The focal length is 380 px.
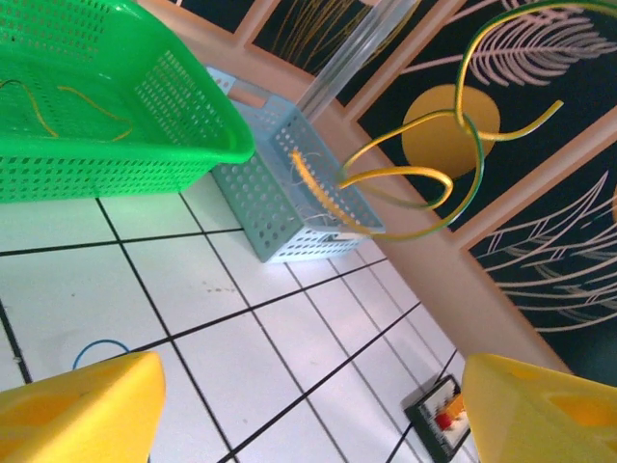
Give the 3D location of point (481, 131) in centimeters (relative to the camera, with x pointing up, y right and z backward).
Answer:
(18.5, 31.7, -68.7)

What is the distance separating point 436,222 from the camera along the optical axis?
738 millimetres

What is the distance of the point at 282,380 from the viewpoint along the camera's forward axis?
36.0 centimetres

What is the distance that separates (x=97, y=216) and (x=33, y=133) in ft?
0.319

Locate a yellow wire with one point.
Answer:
(425, 171)

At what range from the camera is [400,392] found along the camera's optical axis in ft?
1.551

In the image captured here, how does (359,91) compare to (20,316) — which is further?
(359,91)

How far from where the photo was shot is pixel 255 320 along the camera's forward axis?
38.8 cm

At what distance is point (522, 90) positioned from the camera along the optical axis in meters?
0.648

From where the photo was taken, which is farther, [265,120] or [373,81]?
[373,81]

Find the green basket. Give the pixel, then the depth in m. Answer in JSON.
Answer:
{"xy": [116, 174], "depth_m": 0.317}

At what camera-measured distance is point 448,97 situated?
0.713 metres

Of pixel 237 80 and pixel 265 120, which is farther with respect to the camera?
pixel 265 120

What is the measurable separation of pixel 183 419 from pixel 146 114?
1.191 ft

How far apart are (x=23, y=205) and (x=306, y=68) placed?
61.0cm

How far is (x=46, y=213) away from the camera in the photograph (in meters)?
0.308

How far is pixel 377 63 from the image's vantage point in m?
0.780

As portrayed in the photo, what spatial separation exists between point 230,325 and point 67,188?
7.15 inches

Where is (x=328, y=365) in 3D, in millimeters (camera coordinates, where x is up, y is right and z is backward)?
(-144, 24, -417)
